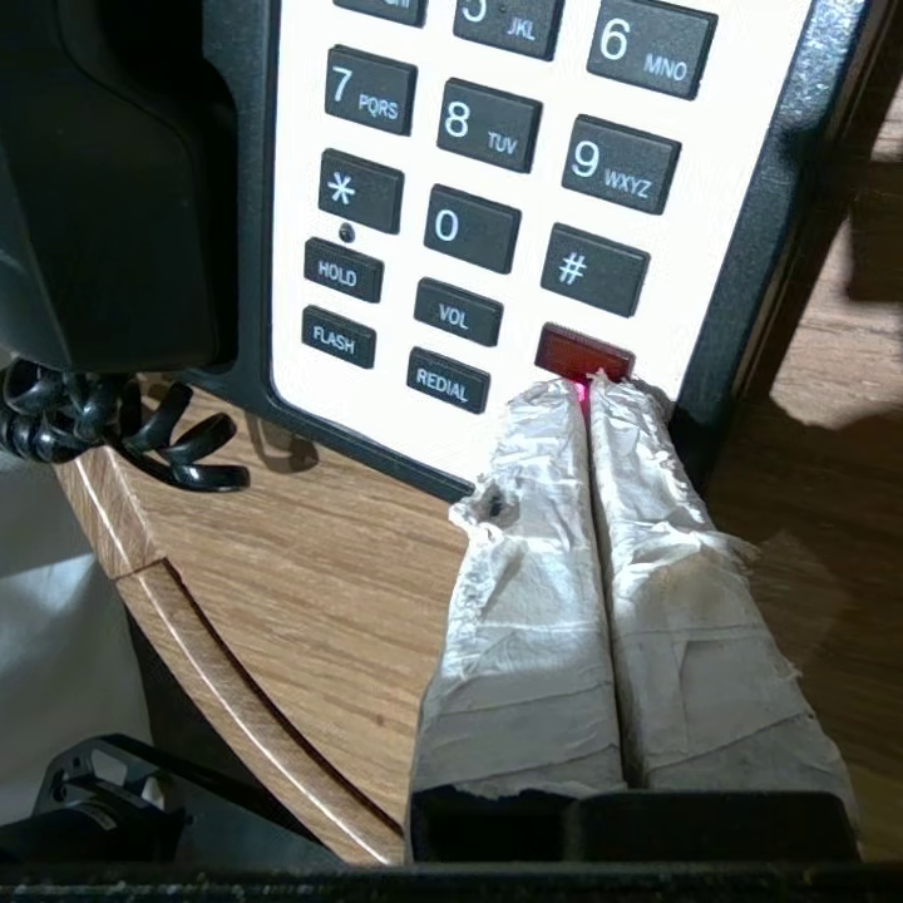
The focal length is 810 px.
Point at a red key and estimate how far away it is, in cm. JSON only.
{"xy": [582, 351], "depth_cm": 12.1}
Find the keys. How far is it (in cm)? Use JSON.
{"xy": [473, 230], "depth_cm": 11.9}
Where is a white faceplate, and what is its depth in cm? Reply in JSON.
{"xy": [707, 252], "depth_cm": 10.7}
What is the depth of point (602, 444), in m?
0.109
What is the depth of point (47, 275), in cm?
12.7
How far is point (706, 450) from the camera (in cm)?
12.2
